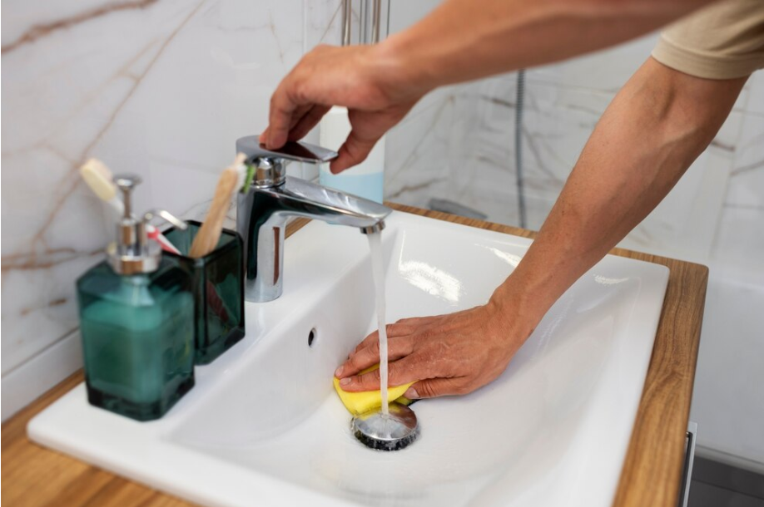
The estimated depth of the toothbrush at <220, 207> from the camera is 85.7 cm.
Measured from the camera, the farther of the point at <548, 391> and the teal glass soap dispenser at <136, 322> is the point at <548, 391>.
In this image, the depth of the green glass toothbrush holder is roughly 90.5 cm.
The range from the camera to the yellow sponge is 102.9 cm.
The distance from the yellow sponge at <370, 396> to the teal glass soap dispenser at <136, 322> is 27.4 cm.
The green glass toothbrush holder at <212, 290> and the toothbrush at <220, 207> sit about 7.9 cm from each other.
